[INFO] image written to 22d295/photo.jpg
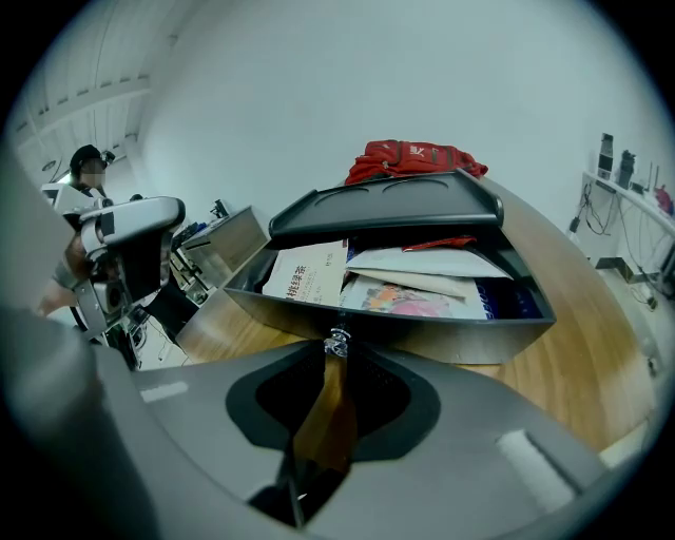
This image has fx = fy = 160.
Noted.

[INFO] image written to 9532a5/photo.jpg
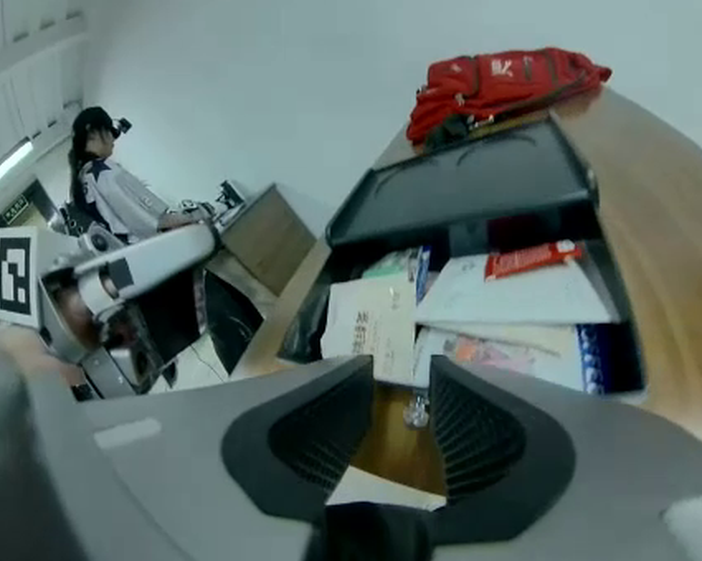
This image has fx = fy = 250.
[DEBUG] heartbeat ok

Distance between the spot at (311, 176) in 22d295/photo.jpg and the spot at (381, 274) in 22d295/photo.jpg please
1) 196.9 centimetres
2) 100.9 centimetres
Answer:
2) 100.9 centimetres
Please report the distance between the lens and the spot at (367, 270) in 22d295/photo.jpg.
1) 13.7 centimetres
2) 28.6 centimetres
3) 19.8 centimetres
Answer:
1) 13.7 centimetres
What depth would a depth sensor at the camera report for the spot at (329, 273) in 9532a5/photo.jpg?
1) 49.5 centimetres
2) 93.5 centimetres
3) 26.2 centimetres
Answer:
3) 26.2 centimetres
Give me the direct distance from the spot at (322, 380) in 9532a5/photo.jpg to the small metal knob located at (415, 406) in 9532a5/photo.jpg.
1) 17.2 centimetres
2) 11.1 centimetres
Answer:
2) 11.1 centimetres
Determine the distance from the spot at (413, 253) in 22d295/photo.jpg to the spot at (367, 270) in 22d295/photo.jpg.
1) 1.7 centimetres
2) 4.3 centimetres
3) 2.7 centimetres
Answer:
2) 4.3 centimetres
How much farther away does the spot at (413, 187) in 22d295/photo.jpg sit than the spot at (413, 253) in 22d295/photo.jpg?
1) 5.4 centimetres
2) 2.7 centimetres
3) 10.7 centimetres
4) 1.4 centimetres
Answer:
1) 5.4 centimetres
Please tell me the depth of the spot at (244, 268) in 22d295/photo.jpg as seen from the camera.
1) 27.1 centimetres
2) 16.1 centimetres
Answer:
2) 16.1 centimetres
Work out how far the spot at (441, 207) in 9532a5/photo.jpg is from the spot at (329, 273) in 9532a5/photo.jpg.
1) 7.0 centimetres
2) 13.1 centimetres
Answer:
2) 13.1 centimetres
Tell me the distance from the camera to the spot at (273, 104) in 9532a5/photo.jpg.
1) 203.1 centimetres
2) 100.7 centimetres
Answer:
2) 100.7 centimetres
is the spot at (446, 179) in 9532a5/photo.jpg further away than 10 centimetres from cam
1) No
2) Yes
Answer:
2) Yes
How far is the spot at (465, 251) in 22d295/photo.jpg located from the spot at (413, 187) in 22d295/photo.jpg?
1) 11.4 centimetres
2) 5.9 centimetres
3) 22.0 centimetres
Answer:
1) 11.4 centimetres
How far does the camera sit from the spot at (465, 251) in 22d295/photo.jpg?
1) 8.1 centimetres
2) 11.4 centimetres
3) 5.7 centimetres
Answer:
2) 11.4 centimetres
